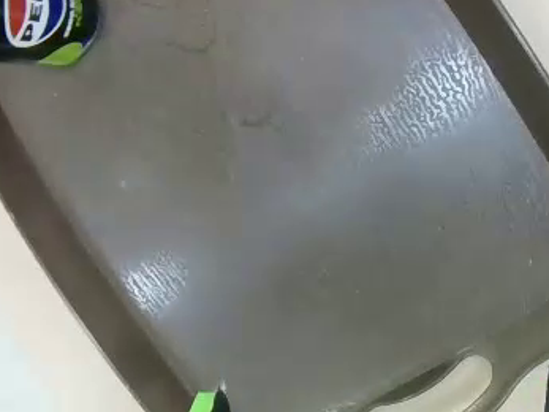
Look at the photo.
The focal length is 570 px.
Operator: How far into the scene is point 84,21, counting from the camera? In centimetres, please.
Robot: 29
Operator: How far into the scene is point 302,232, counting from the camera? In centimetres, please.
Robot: 31
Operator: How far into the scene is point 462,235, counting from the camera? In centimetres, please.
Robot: 29
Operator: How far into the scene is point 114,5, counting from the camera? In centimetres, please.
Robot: 31
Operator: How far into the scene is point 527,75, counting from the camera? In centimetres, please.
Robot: 25
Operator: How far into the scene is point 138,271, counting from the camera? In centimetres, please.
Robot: 34
